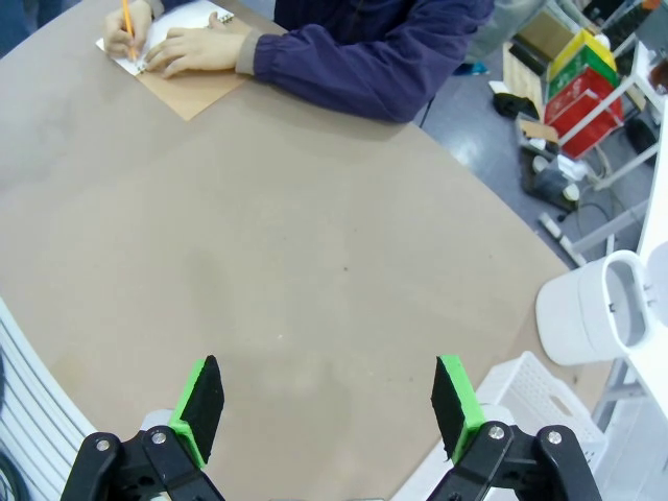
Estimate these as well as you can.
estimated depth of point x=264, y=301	0.421 m.
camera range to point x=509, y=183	1.699 m.
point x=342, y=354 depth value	0.421 m.
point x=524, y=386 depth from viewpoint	0.427 m.
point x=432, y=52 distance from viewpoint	0.454 m.
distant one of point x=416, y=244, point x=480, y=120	Point x=480, y=120.
